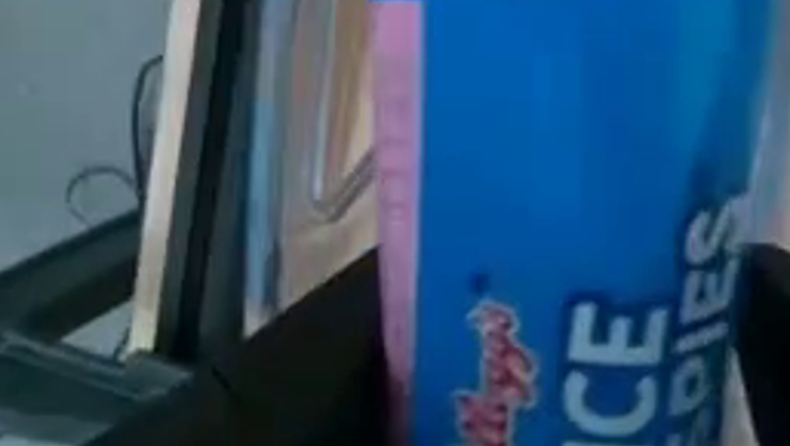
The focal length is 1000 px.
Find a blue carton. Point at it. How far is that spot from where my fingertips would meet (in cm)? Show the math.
Where the fingertips would meet: pixel (582, 296), depth ≈ 11.0 cm
Blue carton: pixel (576, 219), depth ≈ 7.0 cm
Forward = object depth − fingertip depth = 7.0 − 11.0 = -4.0 cm
Right of the fingertips ≈ -0.4 cm
Down from the fingertips ≈ -1.2 cm
Total distance = √(forward² + right² + down²) = √((-4.0)² + (-0.4)² + (-1.2)²) = 4.2 cm
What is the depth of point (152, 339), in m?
0.256
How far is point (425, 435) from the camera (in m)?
0.076
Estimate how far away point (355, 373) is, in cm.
7.7
